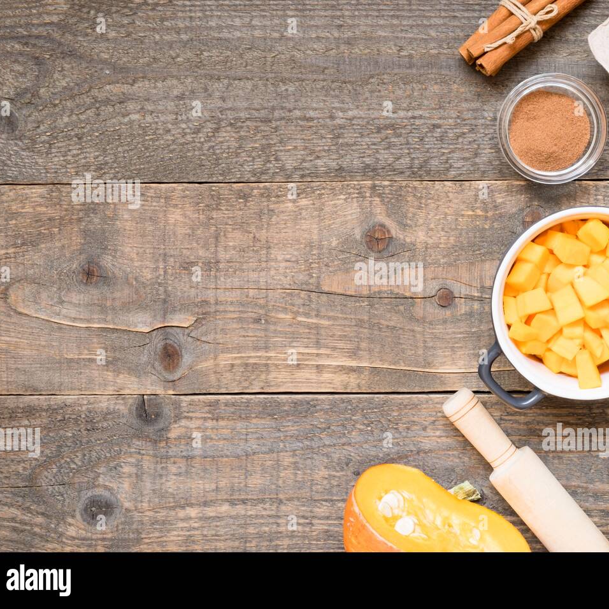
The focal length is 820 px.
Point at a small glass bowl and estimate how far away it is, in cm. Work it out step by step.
Position in the image: (569, 91)
Endpoints: (543, 74), (570, 181)
Size in pixels = √((570 − 543)² + (181 − 74)²) = 110 px
Real size ≈ 6.5 cm
Distance from the camera = focal length × real size / size in pixels = 820 × 6.5 / 110 = 48.5 cm
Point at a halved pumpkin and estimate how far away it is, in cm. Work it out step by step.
Position in the image: (419, 516)
Endpoints: (346, 503), (525, 539)
Size in pixels = √((525 − 346)² + (539 − 503)²) = 183 px
Real size ≈ 10.2 cm
Distance from the camera = focal length × real size / size in pixels = 820 × 10.2 / 183 = 45.7 cm
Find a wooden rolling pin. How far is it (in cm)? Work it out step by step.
Position in the image: (526, 481)
Endpoints: (450, 397), (587, 550)
Size in pixels = √((587 − 450)² + (550 − 397)²) = 205 px
Real size ≈ 11.7 cm
Distance from the camera = focal length × real size / size in pixels = 820 × 11.7 / 205 = 46.8 cm
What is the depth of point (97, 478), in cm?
50.1
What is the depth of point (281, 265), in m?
0.499
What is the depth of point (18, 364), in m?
0.502
